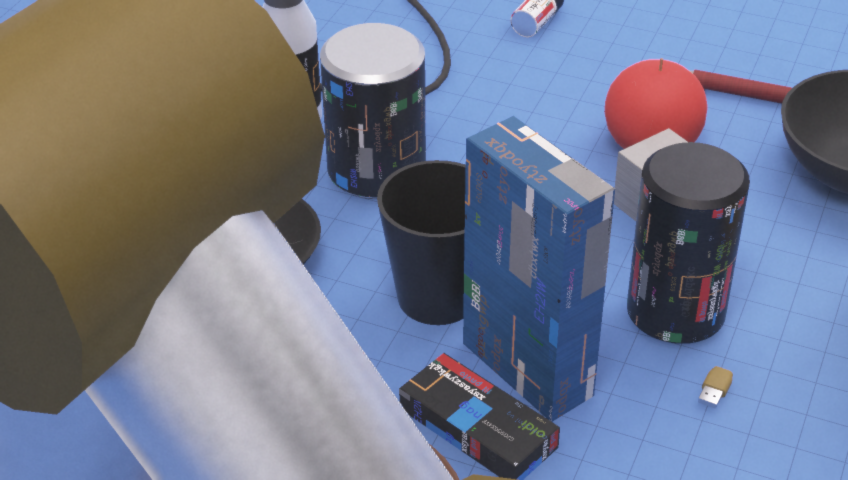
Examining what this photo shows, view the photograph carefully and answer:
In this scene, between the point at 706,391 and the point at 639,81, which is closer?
the point at 706,391

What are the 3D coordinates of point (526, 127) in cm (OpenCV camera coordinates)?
(6.0, -6.6, 85.7)

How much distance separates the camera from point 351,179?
3.491 ft

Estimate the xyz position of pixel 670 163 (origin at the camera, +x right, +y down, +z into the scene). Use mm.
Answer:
(153, -48, 908)

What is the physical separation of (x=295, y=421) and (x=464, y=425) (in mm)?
421

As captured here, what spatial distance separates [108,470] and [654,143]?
58.6cm

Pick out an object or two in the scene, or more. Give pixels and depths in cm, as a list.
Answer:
- box (479, 418): 88.6 cm
- can (686, 241): 89.8 cm

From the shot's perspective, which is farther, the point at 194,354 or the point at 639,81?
the point at 639,81

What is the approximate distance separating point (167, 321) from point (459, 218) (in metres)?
0.54

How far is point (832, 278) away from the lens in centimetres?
100.8

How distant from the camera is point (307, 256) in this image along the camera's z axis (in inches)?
38.93

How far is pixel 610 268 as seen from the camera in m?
1.02

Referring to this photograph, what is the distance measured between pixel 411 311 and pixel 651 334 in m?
0.16

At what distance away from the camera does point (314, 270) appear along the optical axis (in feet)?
3.34

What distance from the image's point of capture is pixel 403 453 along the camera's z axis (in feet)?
1.61

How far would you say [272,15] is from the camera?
1.08 meters

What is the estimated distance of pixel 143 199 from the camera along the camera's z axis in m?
0.44
